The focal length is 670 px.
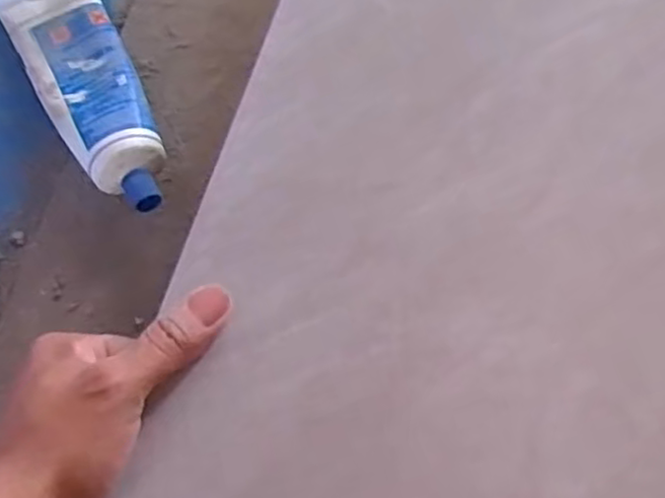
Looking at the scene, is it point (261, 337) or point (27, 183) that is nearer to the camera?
point (261, 337)

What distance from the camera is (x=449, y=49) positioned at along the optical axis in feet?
1.157

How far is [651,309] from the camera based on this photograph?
32.0cm

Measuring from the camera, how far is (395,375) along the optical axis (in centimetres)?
30.7

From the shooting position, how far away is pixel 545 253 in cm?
32.1

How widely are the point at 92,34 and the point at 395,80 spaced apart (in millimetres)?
191

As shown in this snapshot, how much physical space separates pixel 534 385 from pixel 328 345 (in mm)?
98

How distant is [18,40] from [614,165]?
35.2cm

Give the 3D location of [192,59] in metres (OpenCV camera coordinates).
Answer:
(-0.085, -0.115, 0.415)

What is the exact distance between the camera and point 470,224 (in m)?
0.322

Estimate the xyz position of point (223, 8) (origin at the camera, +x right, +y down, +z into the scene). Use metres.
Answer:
(-0.068, -0.150, 0.425)

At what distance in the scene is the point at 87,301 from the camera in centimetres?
37.6

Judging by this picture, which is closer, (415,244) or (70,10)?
(415,244)

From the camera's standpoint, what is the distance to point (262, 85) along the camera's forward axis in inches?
13.65

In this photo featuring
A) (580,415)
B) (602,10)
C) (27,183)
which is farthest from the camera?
(27,183)

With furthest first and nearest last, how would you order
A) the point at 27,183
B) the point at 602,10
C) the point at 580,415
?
the point at 27,183 → the point at 602,10 → the point at 580,415

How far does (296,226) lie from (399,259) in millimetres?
52

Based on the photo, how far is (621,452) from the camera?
30.0 centimetres

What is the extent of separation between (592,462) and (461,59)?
0.209 m

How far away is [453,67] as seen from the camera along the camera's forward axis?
34.9 centimetres

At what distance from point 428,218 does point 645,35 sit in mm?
160

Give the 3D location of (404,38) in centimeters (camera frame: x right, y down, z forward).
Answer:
(3.8, -11.0, 35.3)
